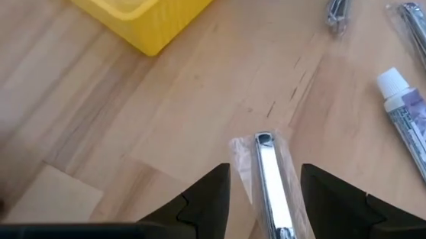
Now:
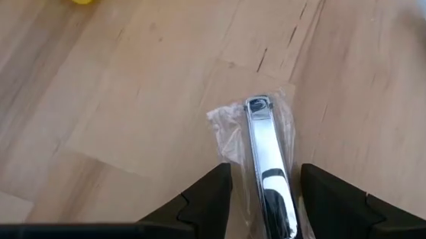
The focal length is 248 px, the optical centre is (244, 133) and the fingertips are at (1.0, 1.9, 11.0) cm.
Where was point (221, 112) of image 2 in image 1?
[239, 141]
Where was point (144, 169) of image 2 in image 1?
[183, 176]
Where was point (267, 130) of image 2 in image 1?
[271, 158]
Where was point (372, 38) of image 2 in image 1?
[347, 101]
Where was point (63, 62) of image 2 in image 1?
[131, 95]
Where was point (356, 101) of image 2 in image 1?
[333, 144]
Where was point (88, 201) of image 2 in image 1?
[144, 193]
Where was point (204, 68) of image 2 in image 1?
[230, 110]
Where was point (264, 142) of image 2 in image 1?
[268, 163]
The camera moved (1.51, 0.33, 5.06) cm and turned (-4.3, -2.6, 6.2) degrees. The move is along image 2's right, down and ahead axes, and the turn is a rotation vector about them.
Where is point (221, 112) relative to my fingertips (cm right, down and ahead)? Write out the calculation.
In image 1: (239, 141)
Lens distortion: small
Without the rotation = (239, 141) rotated by (4.3, 2.6, -6.2) degrees = (250, 122)
Disparity in x = 250 - 221 = 29 px
Pixels from centre = 250 - 244 = 6 px
Depth = (focal length * move right - pixels from centre * move ahead) / disparity = (248 * 1.51 - 6 * 5.06) / 29 = (374.48 - 30.36) / 29 = 344.12 / 29 = 11.9 cm
Right of the camera = (x - centre x) * depth / focal length = (221 - 244) * 11.9 / 248 = -1.1 cm
Down from the camera = (y - centre y) * depth / focal length = (112 - 133) * 11.9 / 248 = -1.0 cm
Offset = (right, down, depth) - fingertips = (-1.1, -1.0, 11.9) - (1.0, 1.9, 11.0) = (-2.1, -2.9, 0.9) cm
Would closing now pinch that exact spot? no
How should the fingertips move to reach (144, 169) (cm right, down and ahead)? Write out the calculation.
In image 1: (183, 176)
Lens distortion: small
Without the rotation = (183, 176) rotated by (4.3, 2.6, -6.2) degrees = (199, 162)
Disparity in x = 199 - 144 = 55 px
Pixels from centre = 199 - 244 = -45 px
Depth = (focal length * move right - pixels from centre * move ahead) / disparity = (248 * 1.51 - (-45) * 5.06) / 55 = (374.48 - (-227.7)) / 55 = 602.18 / 55 = 10.9 cm
Right of the camera = (x - centre x) * depth / focal length = (144 - 244) * 10.9 / 248 = -4.4 cm
Down from the camera = (y - centre y) * depth / focal length = (169 - 133) * 10.9 / 248 = 1.6 cm
Offset = (right, down, depth) - fingertips = (-4.4, 1.6, 10.9) - (1.0, 1.9, 11.0) = (-5.4, -0.3, -0.1) cm
Would closing now pinch that exact spot? no
